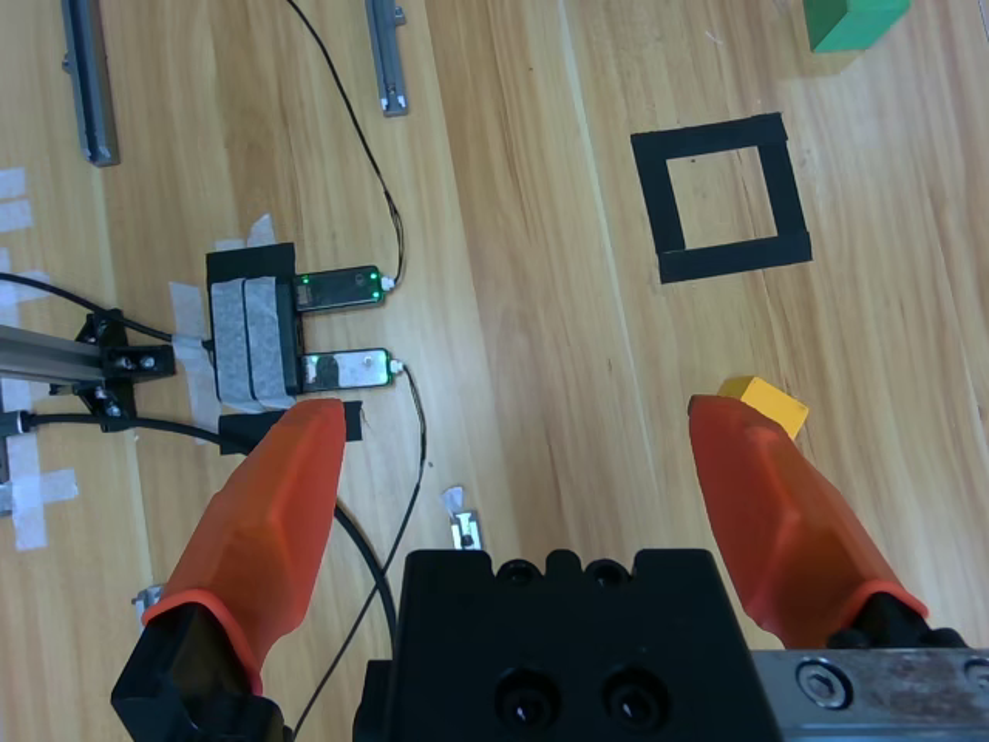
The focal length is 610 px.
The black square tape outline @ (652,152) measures 4 inches across.
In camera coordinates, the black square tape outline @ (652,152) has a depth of 16 inches.
